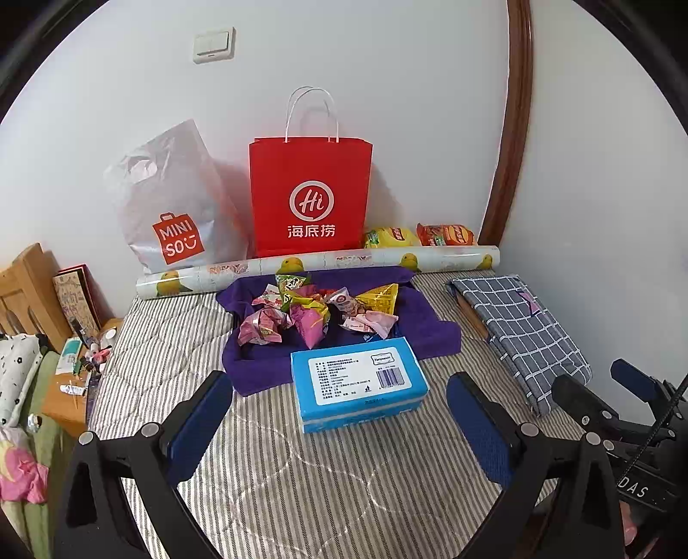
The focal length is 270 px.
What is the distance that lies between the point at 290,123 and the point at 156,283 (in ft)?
1.432

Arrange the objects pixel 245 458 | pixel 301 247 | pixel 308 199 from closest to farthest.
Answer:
pixel 245 458
pixel 308 199
pixel 301 247

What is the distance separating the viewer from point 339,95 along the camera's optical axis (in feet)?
1.496

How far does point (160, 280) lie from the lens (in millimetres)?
431

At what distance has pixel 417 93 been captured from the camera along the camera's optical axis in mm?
476

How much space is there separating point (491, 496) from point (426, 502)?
9.2cm

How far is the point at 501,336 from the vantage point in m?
0.395

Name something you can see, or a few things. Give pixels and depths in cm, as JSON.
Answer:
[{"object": "red paper bag", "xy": [310, 193], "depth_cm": 46.6}, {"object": "striped mattress", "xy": [336, 486], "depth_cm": 24.3}, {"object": "white Miniso plastic bag", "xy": [172, 201], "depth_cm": 37.1}, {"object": "folded grey checked cloth", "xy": [520, 331], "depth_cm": 42.7}, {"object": "blue tissue pack", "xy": [359, 394], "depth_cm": 28.3}, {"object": "purple towel", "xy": [430, 327], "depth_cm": 41.4}]

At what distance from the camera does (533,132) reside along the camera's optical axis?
48.7 cm

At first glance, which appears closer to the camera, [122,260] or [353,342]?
[353,342]

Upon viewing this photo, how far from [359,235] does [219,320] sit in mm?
331

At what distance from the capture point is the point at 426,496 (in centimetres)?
23.3

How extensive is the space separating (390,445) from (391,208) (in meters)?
0.573

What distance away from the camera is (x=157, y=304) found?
446mm

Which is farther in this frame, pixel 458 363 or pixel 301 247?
pixel 301 247

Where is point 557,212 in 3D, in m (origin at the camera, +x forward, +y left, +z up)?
(0.498, -0.585, 0.232)

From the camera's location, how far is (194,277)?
449 mm

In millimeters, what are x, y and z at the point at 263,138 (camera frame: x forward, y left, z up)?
(476, 163, 345)
